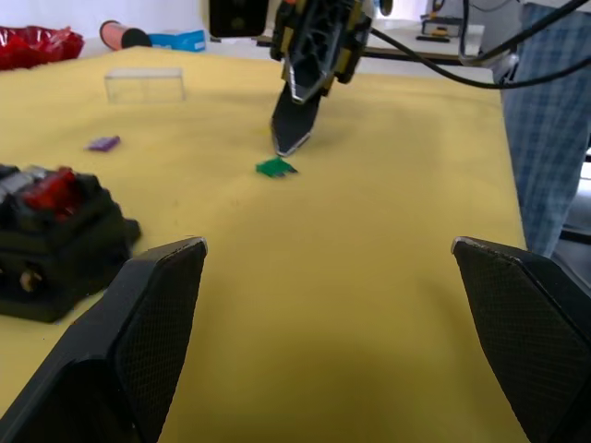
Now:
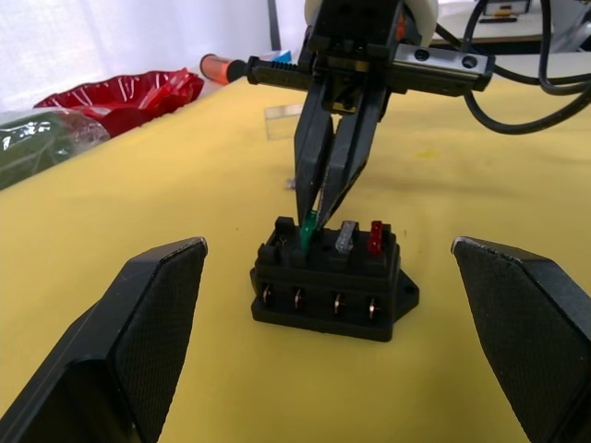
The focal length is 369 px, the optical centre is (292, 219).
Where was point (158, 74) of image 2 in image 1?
[40, 30]
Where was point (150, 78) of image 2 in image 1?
[30, 33]
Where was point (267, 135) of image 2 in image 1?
[108, 98]
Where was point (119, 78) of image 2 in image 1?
out of view
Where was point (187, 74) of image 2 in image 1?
[69, 33]
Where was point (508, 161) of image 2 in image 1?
[338, 144]
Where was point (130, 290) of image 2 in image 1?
on the gripper
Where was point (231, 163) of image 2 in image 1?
[43, 120]
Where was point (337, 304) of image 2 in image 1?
out of view
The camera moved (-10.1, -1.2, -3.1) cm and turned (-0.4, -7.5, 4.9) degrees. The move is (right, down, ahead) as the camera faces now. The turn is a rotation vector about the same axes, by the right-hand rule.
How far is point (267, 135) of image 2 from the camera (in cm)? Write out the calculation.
Same point in image 1: (108, 98)
Lens distortion: small
Corrected for the turn = (108, 98) rotated by (0.4, 7.5, -4.9) degrees = (156, 115)
Disparity in x = 156 - 267 = -111 px
Pixels from centre = 156 - 292 = -136 px
Depth = (focal length * move right - pixels from centre * move ahead) / disparity = (369 * (-10.1) - (-136) * (-3.1)) / (-111) = (-3726.9 - 421.6) / (-111) = -4148.5 / (-111) = 37.4 cm
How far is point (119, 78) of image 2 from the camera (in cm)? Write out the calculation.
Same point in image 1: out of view, so can't triangulate
Depth: about 61.2 cm
